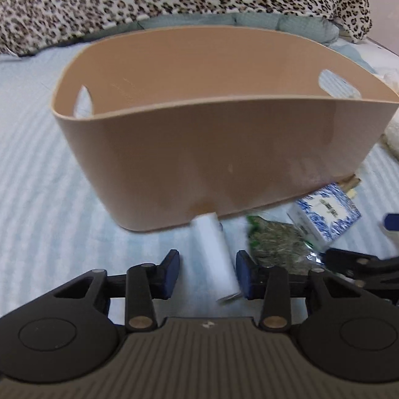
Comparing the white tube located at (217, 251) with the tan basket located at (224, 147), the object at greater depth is the white tube.
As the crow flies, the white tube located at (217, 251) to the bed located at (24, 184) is 217 millimeters.
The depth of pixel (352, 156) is 173 millimeters.
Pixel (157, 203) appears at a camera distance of 146 millimeters.
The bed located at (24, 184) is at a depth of 197 millimeters.
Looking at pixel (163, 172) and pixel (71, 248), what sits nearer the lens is pixel (163, 172).
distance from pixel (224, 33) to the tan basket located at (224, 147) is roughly 210 millimeters
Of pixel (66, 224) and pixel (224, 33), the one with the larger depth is pixel (224, 33).
